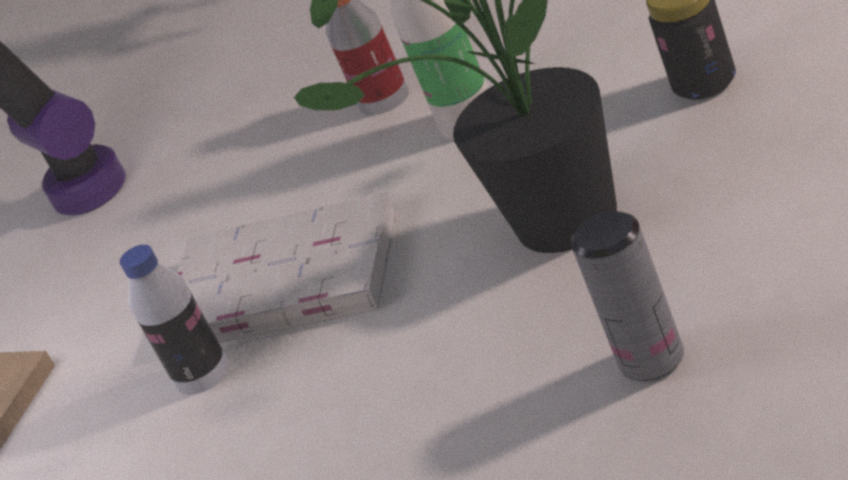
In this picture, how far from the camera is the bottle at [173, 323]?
~1.59m.
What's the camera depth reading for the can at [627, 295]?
~1.39m.
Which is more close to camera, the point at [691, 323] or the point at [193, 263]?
The point at [691, 323].
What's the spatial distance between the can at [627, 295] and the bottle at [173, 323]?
~0.42m.
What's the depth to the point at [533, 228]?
~1.60m.
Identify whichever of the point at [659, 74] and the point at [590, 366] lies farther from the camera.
The point at [659, 74].
